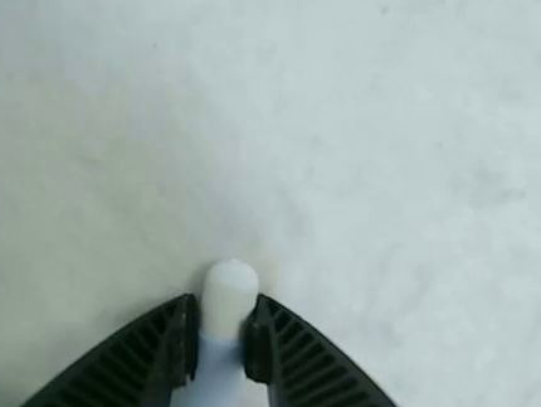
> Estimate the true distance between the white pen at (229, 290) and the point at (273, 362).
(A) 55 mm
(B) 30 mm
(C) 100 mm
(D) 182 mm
(B) 30 mm
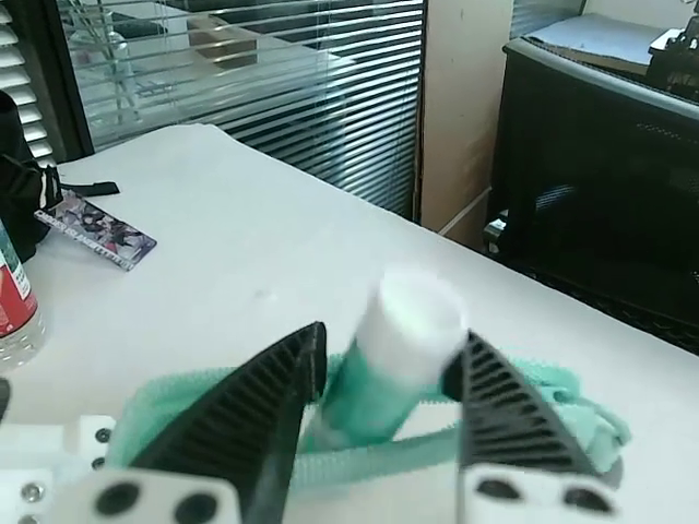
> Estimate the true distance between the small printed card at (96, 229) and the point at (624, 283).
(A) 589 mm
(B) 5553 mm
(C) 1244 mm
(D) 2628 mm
(A) 589 mm
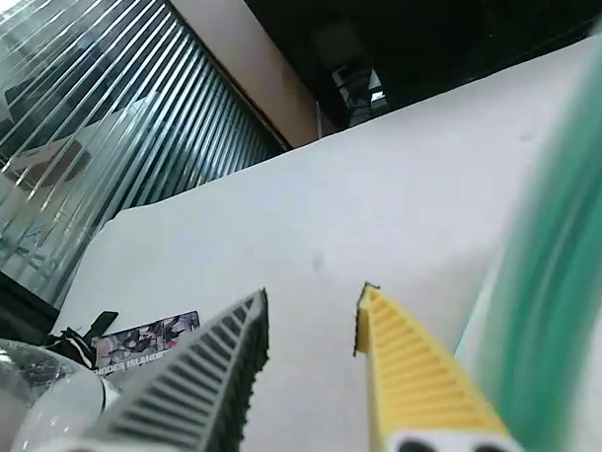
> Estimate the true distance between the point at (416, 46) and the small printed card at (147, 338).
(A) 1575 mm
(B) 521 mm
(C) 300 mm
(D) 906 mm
(B) 521 mm
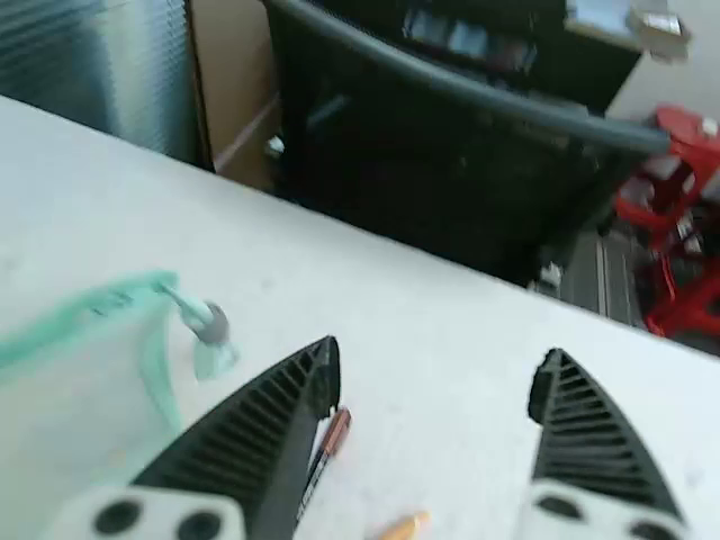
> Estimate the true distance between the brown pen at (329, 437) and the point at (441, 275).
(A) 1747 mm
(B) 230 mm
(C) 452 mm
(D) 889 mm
(B) 230 mm
